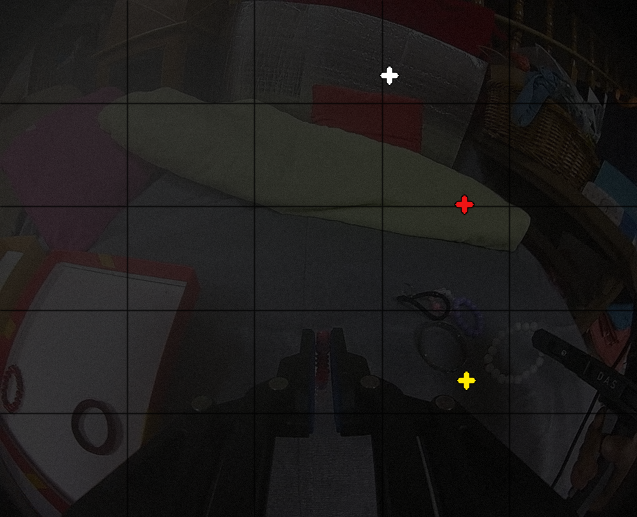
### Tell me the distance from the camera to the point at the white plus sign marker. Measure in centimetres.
65.1

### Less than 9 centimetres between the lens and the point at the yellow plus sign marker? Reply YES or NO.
NO

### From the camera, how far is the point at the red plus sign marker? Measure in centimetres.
40.4

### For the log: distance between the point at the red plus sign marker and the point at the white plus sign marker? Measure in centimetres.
64.0

